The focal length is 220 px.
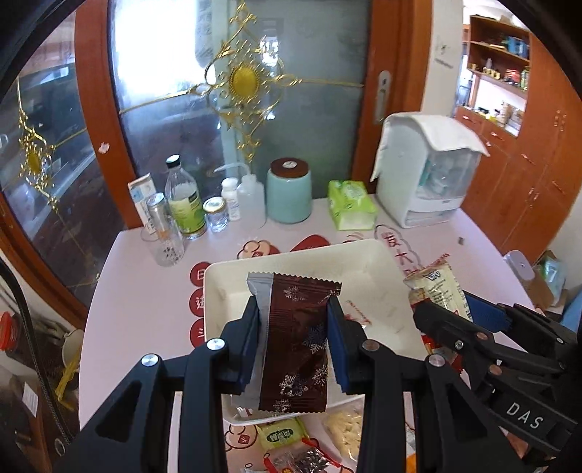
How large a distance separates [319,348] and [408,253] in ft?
1.558

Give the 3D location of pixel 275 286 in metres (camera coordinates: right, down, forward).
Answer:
(-0.007, 0.021, 0.115)

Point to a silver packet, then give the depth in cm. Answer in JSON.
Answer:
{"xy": [264, 315], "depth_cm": 10.8}

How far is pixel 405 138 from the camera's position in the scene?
1.388 ft

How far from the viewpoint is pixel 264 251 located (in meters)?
0.489

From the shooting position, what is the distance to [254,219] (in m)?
0.527

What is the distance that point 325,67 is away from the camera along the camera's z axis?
39.5cm

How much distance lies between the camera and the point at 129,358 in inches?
11.72

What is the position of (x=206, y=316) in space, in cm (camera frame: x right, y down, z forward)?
(-11.6, 9.6, 28.5)

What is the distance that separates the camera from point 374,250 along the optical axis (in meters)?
0.403

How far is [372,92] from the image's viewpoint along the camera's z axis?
1.470 feet

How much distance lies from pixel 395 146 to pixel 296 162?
251mm

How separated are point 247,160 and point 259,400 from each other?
21.07 inches

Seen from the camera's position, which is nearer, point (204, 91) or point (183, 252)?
point (204, 91)

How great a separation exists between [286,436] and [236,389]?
26.8cm

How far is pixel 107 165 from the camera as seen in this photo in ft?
1.272

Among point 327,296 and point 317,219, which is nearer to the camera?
point 327,296

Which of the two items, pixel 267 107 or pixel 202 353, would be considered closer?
pixel 202 353
